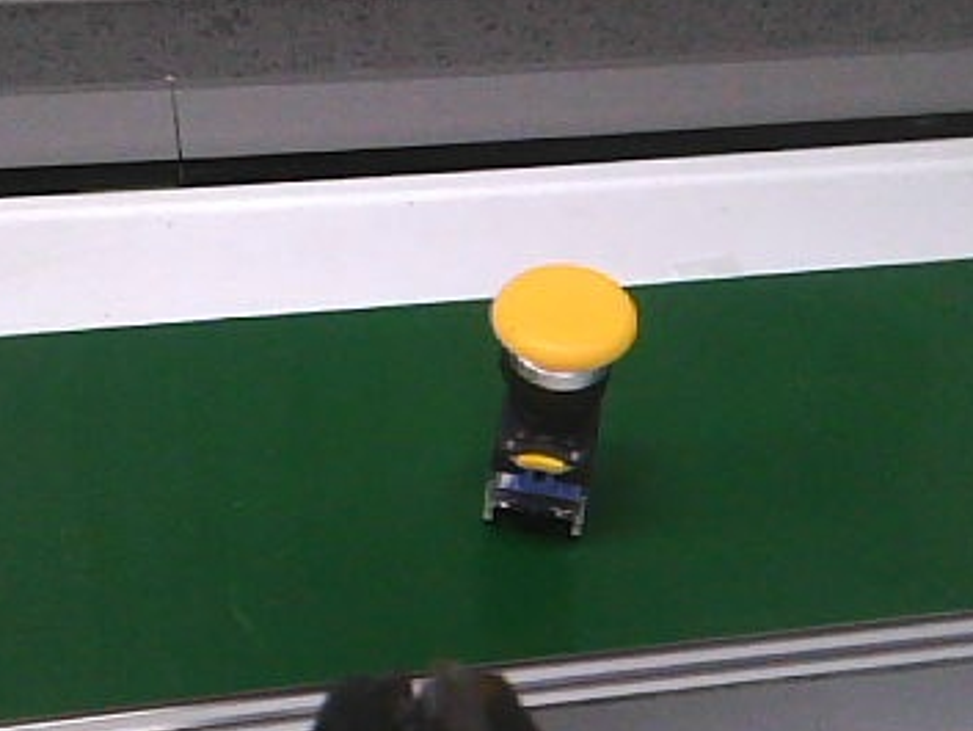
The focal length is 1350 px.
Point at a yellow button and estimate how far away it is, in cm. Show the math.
Position in the image: (563, 315)
Edges: (492, 318), (635, 318)
Apparent size = 635 - 492 = 143 px
Real size: about 3.6 cm
Distance from the camera = focal length * real size / apparent size = 1350 * 3.6 / 143 = 34.0 cm
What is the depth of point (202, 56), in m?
0.558
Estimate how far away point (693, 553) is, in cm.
39.0
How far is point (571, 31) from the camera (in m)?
0.573
